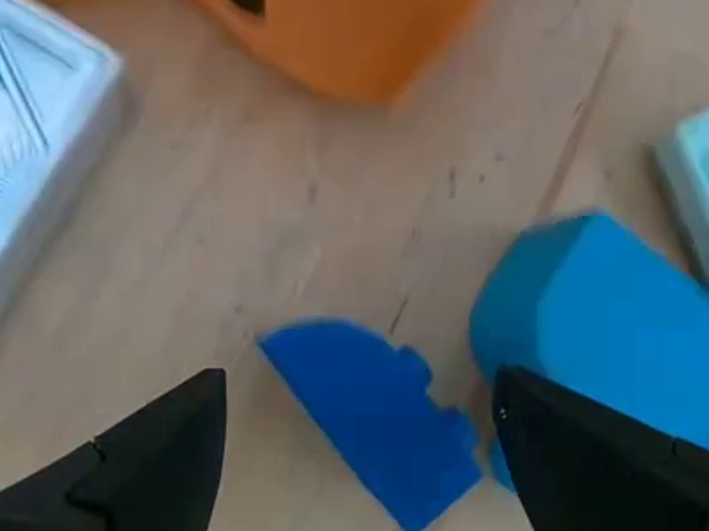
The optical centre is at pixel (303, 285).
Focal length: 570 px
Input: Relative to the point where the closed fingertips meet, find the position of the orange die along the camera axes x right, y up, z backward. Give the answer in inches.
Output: (-0.1, 2.6, 0.3)
